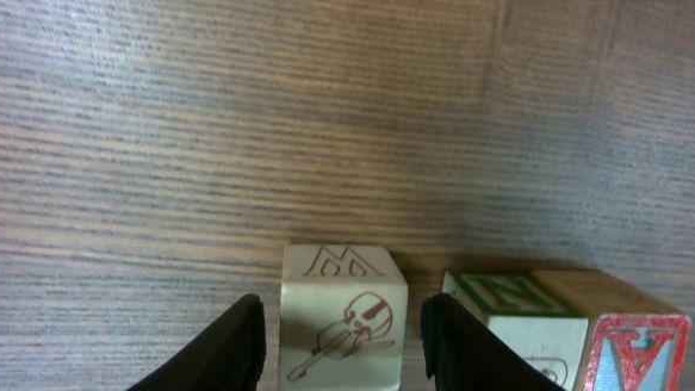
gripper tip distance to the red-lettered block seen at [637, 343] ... 3.1 in
